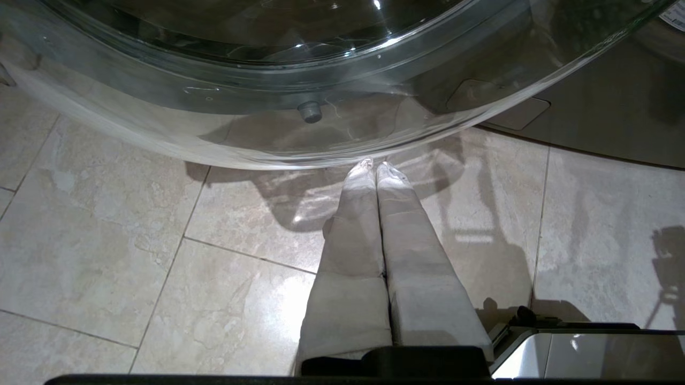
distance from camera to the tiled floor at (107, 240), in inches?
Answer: Around 26.5in.
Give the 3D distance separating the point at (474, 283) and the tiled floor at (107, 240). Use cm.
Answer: Just about 70.5cm.
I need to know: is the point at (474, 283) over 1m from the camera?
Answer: No.
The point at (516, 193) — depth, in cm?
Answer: 71.8cm or so.
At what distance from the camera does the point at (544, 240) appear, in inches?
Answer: Roughly 27.2in.
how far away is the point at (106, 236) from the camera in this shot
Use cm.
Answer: The point at (106, 236) sits about 67.5cm away.
